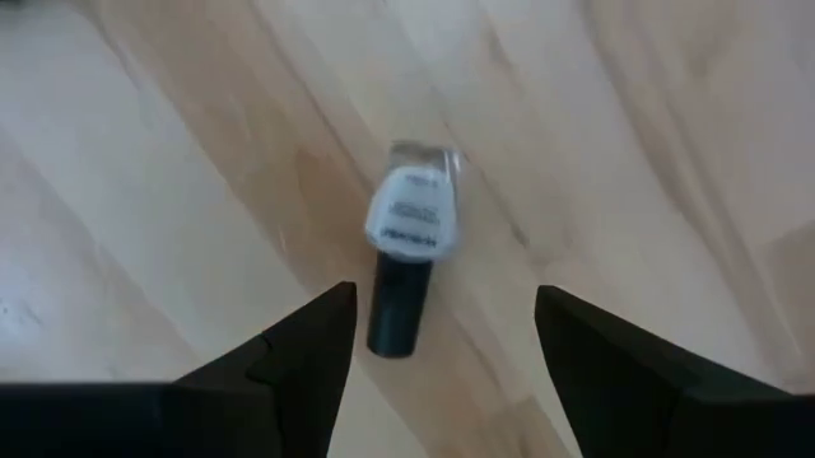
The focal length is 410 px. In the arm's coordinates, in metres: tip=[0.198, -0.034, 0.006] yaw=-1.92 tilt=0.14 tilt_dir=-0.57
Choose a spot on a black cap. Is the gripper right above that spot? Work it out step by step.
Black cap: pixel (403, 277)
Spot straight below the gripper: (436, 269)
Offset right in the image ≈ -0.011 m
Offset up in the image ≈ 0.003 m
Image right, in the arm's axes = (cos(yaw), sin(yaw)) = (cos(-1.92), sin(-1.92)) = (-0.342, -0.940)
Image up, in the arm's axes = (-sin(yaw), cos(yaw)) = (0.940, -0.342)
Move = offset right · image right + offset up · image up = -0.011 · (-0.342, -0.940) + 0.003 · (0.940, -0.342) = (0.007, 0.009) m
Target = tip + move = (0.198, -0.034) + (0.007, 0.009) = (0.205, -0.025) m
Length of the move = √(0.007² + 0.009²) = 0.011 m
Lined up (within 0.02 m)? 0.011 < 0.02, so yes
